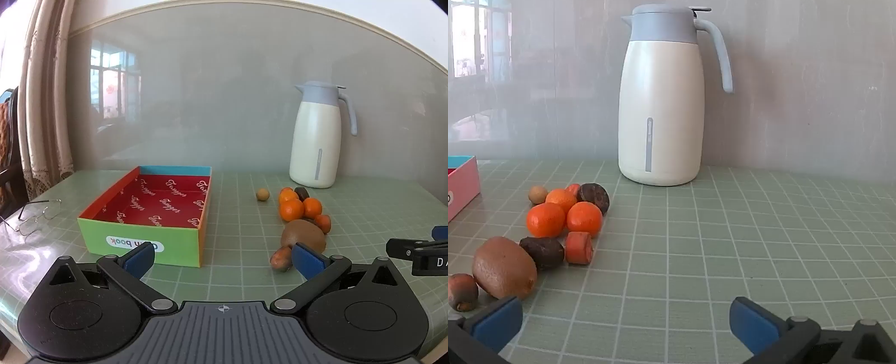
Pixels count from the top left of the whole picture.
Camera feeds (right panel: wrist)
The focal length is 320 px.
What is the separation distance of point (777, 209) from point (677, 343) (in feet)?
0.902

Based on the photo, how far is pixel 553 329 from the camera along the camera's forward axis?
21.1 cm

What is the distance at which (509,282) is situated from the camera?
0.214 meters

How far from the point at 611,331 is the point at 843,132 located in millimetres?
561

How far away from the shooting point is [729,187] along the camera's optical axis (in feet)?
1.594

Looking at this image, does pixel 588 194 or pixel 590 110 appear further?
pixel 590 110

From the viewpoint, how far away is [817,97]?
54.5cm

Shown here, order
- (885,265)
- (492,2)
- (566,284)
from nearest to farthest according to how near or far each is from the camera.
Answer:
1. (566,284)
2. (885,265)
3. (492,2)

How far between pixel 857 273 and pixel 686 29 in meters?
0.372

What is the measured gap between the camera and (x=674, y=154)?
45.3 cm

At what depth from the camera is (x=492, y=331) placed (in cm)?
8.5

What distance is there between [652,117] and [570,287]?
25.7 centimetres

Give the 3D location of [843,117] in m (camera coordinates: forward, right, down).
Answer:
(0.555, 0.337, -0.135)

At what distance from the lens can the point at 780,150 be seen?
58.4cm

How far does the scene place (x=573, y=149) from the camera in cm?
58.5

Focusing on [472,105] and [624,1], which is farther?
[472,105]

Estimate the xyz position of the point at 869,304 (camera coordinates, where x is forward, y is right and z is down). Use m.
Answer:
(0.258, 0.201, 0.111)
